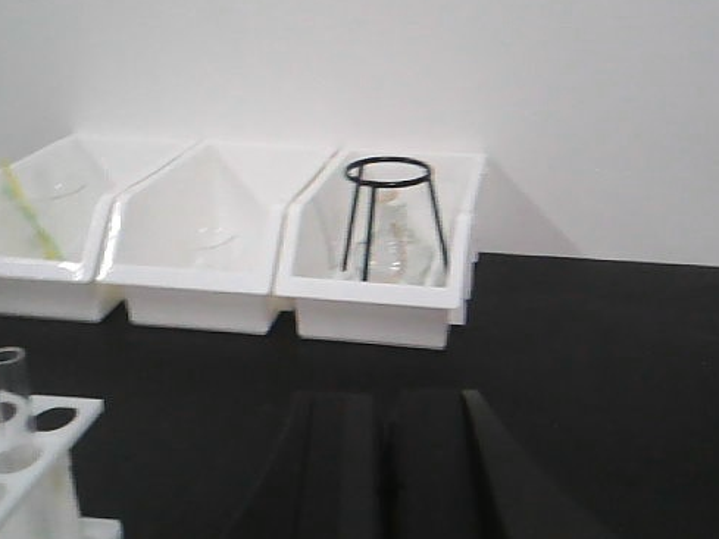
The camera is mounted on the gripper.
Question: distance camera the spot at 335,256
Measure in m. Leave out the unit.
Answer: 0.736

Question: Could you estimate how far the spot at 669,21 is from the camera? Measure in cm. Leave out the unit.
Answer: 68.0

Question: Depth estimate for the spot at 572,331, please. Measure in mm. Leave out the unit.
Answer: 659

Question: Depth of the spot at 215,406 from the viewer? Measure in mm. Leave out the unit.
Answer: 573

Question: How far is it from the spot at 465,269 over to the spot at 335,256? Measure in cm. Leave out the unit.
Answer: 17.6

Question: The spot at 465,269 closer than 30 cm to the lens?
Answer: No

